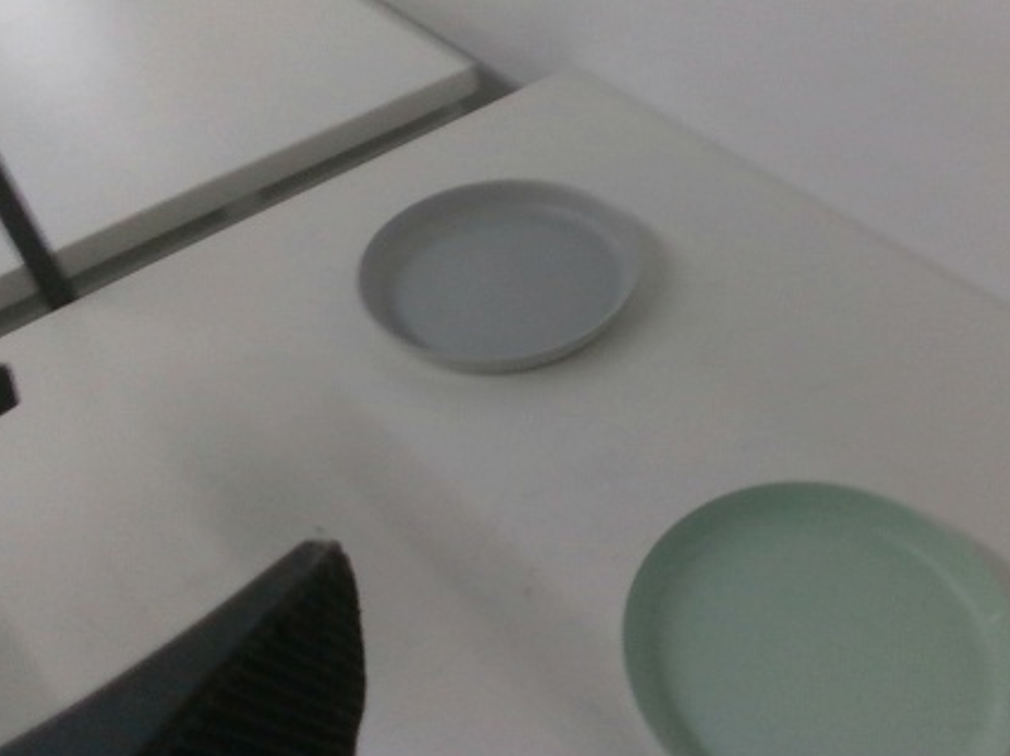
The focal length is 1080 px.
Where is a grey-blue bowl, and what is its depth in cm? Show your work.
Location: (500, 277)
Opposite edges: (358, 277), (656, 277)
Size in the image = 656 - 358 = 298 px
True size ≈ 19.3 cm
Distance from the camera = focal length · true size / size in the image = 1080 · 19.3 / 298 = 69.9 cm
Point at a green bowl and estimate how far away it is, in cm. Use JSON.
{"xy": [833, 622], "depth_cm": 53.1}
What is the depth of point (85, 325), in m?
0.70
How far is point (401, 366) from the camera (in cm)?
66.3
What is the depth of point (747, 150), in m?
0.80
